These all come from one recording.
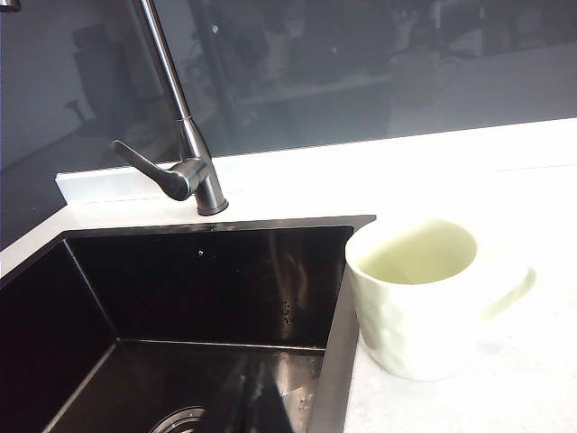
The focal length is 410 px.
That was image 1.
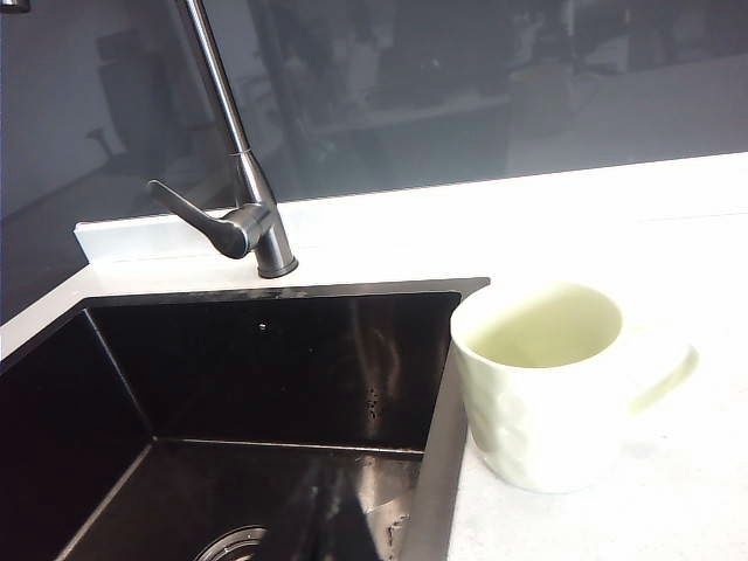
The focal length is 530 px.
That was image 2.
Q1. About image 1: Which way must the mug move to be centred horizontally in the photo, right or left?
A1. left

